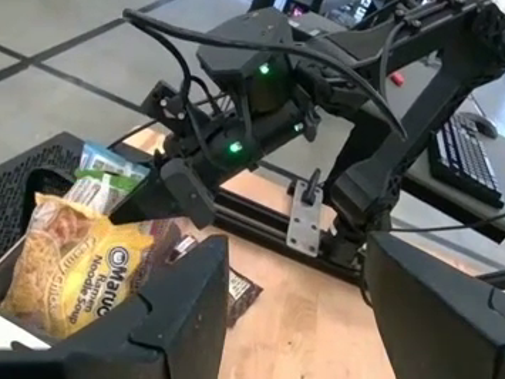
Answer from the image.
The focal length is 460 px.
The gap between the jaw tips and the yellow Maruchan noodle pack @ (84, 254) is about 0.368 metres.
